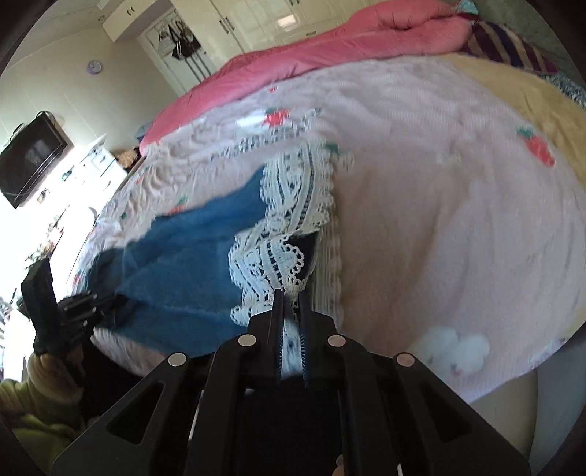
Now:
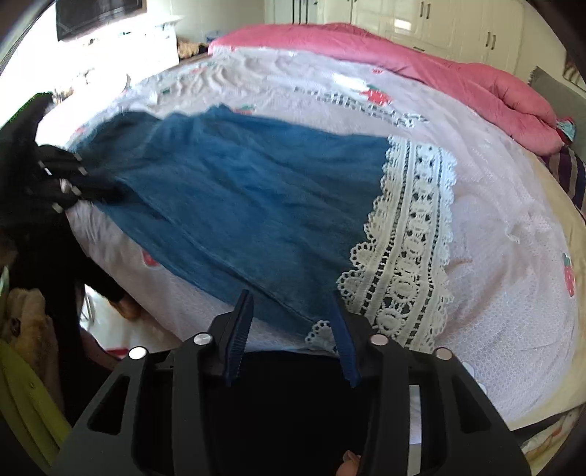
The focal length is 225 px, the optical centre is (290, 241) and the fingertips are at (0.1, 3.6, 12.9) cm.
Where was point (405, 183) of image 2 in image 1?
[285, 202]
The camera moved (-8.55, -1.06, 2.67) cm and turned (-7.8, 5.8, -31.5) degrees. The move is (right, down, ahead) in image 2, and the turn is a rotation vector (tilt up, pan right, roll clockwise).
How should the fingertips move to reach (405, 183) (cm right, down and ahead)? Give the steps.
In image 1: (285, 202)
Lens distortion: too large to triangulate
Estimated depth ≈ 15.7 cm
Right of the camera ≈ 9.1 cm
Down from the camera ≈ -4.6 cm
From the fingertips = (right, down, depth) - fingertips = (9.1, -4.6, 15.7) - (0.1, 3.6, 12.9) = (9.0, -8.2, 2.8) cm
Between the fingers? no
